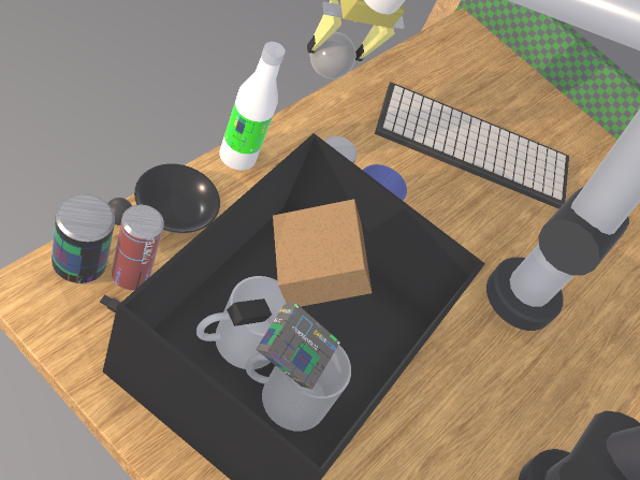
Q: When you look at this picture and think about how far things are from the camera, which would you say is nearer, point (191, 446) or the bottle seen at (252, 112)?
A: Point (191, 446)
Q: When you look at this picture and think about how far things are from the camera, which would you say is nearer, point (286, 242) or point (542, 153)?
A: Point (286, 242)
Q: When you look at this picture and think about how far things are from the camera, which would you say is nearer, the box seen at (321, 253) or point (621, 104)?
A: The box seen at (321, 253)
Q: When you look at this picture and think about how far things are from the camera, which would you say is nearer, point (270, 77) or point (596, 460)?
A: Point (596, 460)
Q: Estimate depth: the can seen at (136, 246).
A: 111.4 centimetres
